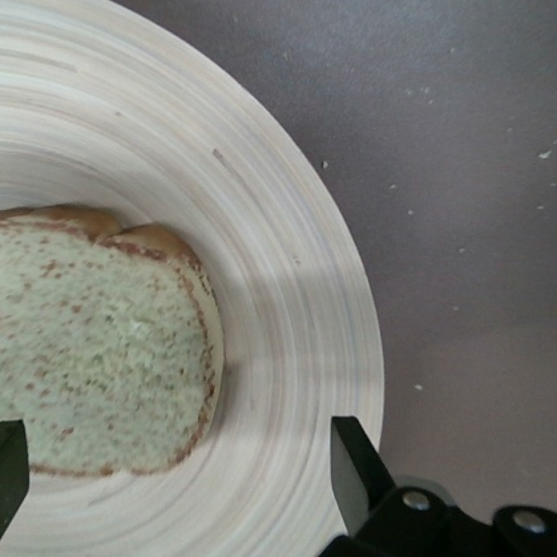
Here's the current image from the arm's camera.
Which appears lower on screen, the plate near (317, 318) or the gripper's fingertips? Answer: In the photo, the gripper's fingertips appear lower than the plate near (317, 318).
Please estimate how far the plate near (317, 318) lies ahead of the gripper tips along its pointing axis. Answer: The plate: 0.019 m.
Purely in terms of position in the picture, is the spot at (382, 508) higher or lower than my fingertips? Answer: In the picture, the spot at (382, 508) appears lower than the fingertips.
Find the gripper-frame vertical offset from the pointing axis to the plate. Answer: Just 0.030 m up.
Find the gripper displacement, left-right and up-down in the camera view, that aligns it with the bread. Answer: You'd go 0.056 m to the left and 0.016 m up.
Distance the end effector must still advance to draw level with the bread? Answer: Around 0.034 m to go.
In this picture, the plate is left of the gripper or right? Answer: Right, no doubt.
